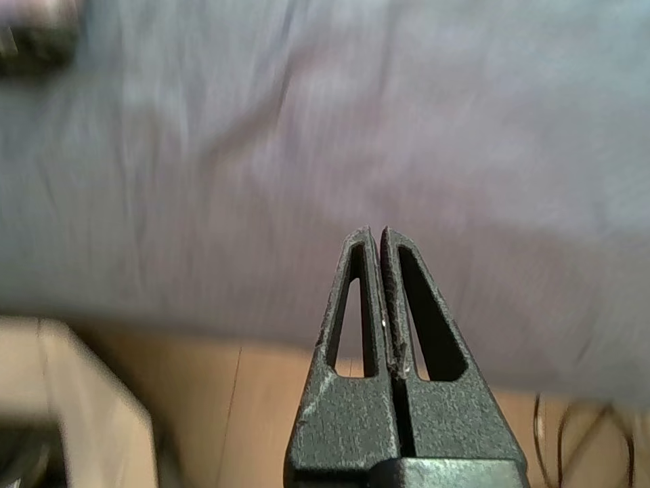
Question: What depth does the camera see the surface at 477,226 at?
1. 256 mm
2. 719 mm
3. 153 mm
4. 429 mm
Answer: 1

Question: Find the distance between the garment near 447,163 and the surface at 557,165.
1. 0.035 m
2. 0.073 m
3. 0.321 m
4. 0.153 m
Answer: 2

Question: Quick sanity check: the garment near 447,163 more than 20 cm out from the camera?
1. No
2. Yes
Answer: 2

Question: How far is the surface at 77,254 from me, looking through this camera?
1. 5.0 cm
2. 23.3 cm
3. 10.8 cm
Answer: 2

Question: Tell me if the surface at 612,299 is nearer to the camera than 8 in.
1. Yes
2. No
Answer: 2

